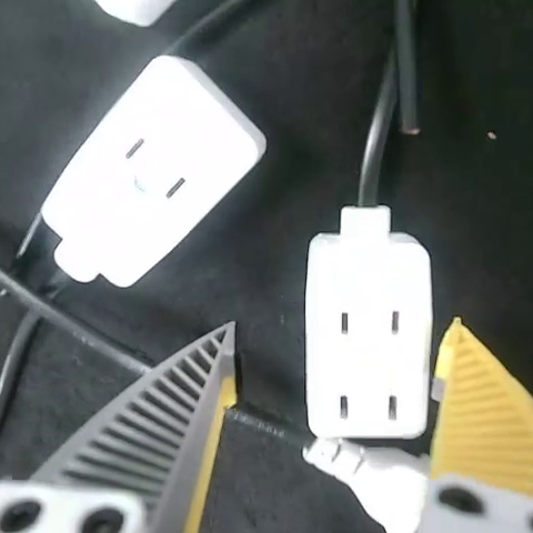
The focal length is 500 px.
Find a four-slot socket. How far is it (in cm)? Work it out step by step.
Position in the image: (368, 334)
Edge pixels: (369, 208), (369, 438)
Span in pixels = 438 − 208 = 230 px
Real span ≈ 5.5 cm
Depth = focal length × real span / span in pixels = 500 × 5.5 / 230 = 12.0 cm
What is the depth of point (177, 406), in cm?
9.8
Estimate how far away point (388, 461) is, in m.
0.141
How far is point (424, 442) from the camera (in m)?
0.148
